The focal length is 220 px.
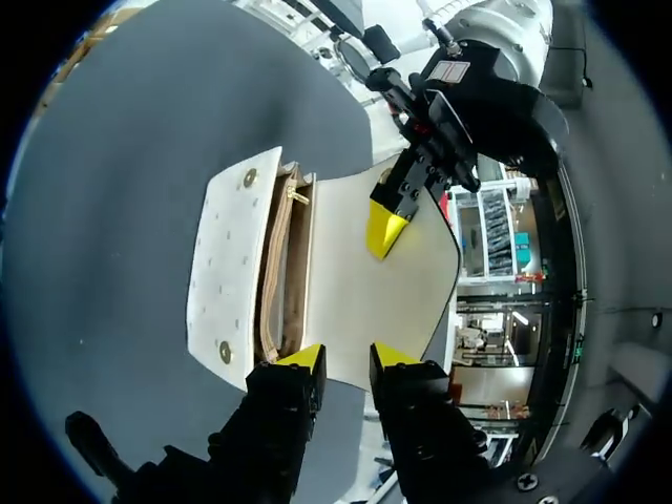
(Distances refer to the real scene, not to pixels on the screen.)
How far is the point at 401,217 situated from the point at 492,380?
477.9 centimetres

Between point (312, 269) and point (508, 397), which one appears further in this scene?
point (508, 397)

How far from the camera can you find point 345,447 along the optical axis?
0.407 m

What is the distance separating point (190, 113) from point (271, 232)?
0.700 feet

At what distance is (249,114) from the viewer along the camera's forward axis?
0.850ft

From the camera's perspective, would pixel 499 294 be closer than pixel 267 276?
No

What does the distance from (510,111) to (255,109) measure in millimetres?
338

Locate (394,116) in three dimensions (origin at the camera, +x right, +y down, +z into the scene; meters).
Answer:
(0.712, -2.253, 2.887)

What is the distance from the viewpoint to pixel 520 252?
1955 mm

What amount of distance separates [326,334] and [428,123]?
17.8 centimetres

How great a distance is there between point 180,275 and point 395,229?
0.222 meters

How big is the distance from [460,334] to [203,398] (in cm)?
554.8

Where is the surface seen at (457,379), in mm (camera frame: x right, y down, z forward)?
(2221, 2436, 3678)

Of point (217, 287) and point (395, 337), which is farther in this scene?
point (217, 287)

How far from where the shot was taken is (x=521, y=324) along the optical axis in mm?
3408

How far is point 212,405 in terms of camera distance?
0.635 feet

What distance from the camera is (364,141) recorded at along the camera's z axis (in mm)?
556

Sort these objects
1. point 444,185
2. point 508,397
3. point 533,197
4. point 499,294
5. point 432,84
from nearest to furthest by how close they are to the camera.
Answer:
point 432,84 < point 444,185 < point 499,294 < point 508,397 < point 533,197

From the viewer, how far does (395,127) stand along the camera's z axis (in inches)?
116.84

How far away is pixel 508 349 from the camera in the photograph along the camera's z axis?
3495 mm

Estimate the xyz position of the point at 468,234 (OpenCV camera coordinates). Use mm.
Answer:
(1686, -362, 2782)

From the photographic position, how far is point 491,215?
2.236 metres

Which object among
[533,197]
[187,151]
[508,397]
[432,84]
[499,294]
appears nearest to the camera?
[432,84]
